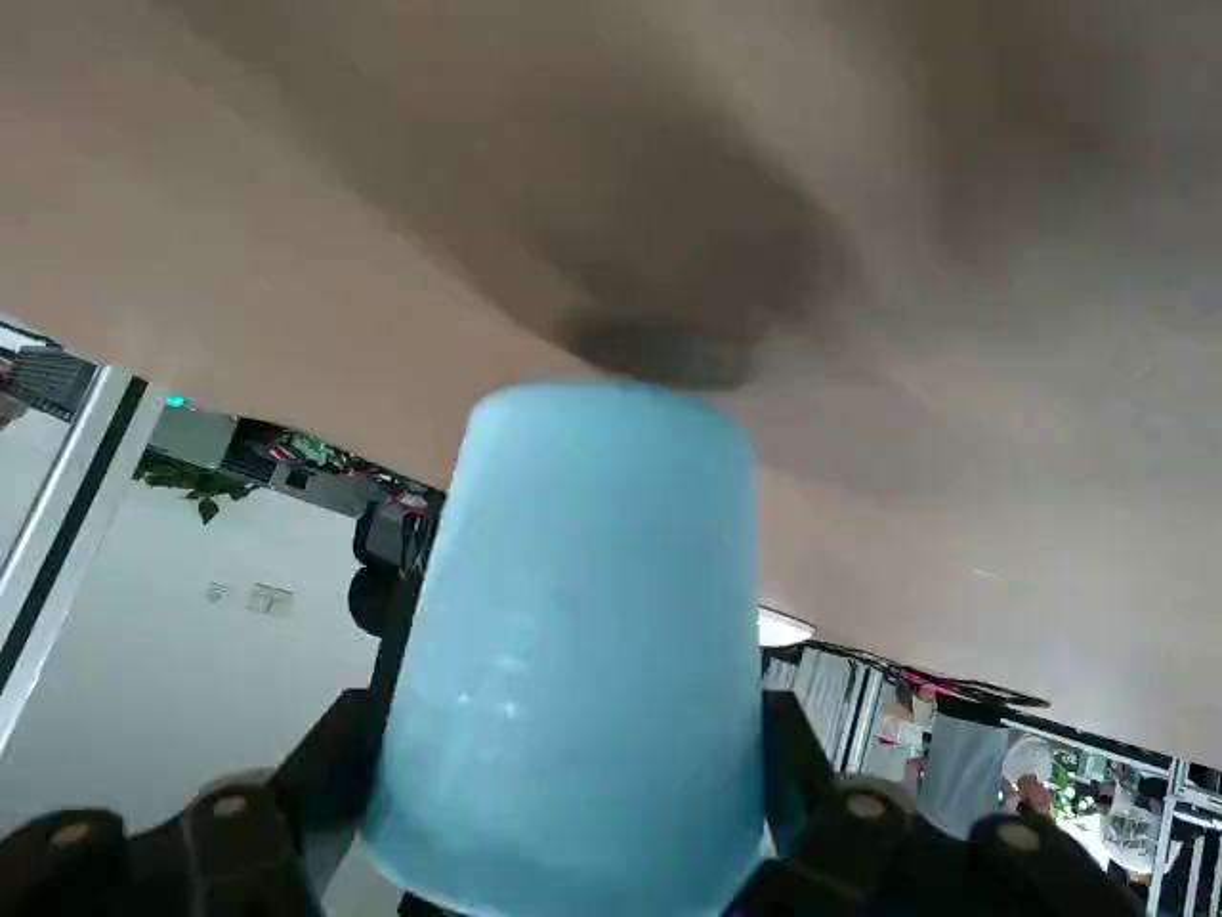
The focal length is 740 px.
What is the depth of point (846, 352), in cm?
12.1
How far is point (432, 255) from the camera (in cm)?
13.9
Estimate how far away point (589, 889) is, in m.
0.103
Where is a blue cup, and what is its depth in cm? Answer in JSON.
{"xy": [569, 772], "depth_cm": 10.6}
